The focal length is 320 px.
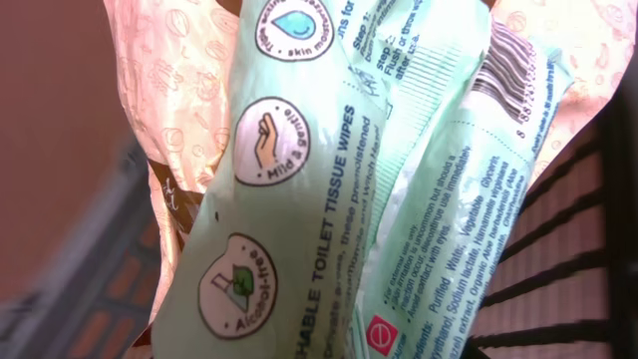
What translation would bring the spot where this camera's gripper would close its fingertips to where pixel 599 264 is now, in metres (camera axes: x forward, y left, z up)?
(0.073, -0.147, -0.010)

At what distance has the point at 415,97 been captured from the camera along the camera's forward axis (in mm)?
78

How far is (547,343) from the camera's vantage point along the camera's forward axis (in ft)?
0.630

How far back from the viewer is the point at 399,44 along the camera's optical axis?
3.11 inches

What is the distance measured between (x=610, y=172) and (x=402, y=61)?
17.1 cm

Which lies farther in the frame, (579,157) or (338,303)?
(579,157)

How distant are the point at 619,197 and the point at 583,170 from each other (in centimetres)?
3.2

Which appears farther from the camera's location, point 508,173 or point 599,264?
point 599,264

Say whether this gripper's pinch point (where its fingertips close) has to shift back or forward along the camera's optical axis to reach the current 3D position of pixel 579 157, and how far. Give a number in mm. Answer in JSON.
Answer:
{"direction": "forward", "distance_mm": 104}

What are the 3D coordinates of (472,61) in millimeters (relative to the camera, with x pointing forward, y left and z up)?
(79, -37, 29)

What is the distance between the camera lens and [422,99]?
7.8cm

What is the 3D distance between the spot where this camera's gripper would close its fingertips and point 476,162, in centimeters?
5.7

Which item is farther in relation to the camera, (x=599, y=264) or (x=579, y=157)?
(x=579, y=157)

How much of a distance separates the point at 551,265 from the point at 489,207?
0.177 meters

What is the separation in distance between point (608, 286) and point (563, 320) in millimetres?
36

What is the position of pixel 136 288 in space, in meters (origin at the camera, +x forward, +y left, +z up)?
(0.219, 0.125, -0.074)

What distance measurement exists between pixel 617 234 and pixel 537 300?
0.068 metres

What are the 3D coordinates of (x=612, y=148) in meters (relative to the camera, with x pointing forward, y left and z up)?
(0.177, -0.162, 0.018)

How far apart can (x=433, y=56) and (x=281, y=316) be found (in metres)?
0.068

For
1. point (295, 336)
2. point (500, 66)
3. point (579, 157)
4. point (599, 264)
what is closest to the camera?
point (295, 336)

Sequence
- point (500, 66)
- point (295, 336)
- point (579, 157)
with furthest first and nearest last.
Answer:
point (579, 157) > point (500, 66) > point (295, 336)

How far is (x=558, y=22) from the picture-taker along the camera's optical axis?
100mm

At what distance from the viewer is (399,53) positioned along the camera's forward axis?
79 mm

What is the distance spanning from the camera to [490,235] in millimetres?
71

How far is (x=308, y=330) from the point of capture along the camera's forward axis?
0.061 metres

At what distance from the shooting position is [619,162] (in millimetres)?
172
